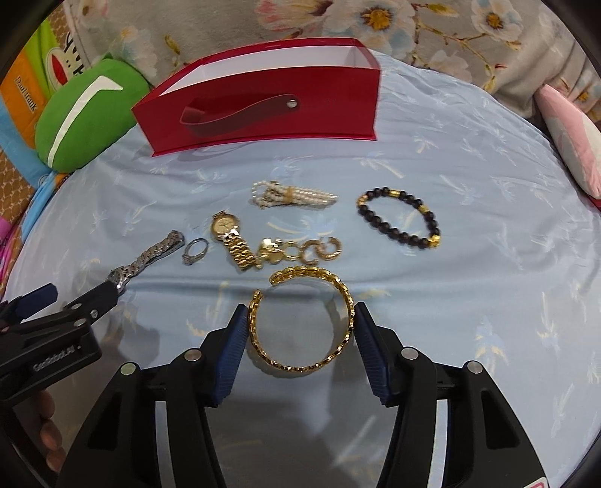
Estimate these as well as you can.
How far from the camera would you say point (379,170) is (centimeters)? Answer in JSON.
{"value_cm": 21.3}
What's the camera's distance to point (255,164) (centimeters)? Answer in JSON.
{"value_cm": 23.1}
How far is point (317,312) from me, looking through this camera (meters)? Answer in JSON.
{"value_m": 0.137}
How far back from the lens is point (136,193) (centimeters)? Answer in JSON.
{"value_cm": 23.0}
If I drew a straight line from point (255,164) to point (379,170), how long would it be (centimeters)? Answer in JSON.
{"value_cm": 12.8}
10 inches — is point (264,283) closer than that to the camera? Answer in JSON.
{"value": true}
